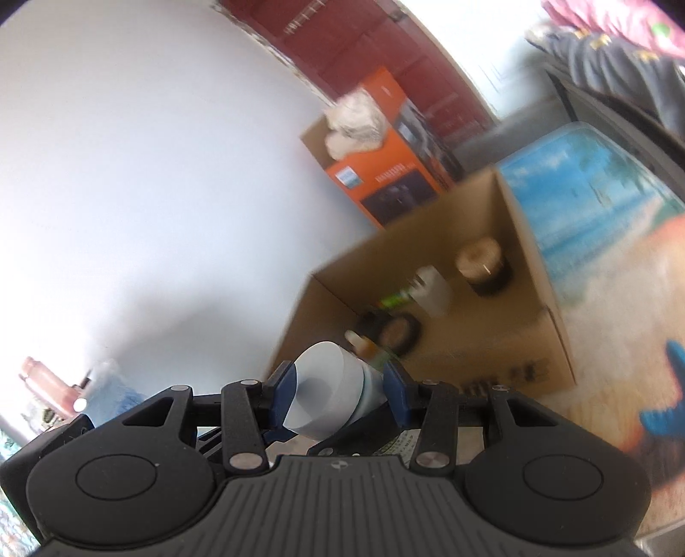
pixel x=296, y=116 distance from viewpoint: 155cm
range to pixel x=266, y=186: 125cm
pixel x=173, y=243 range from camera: 89cm
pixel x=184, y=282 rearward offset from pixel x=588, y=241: 62cm
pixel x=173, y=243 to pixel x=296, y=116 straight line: 108cm
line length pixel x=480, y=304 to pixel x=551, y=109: 174cm
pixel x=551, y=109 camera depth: 128cm
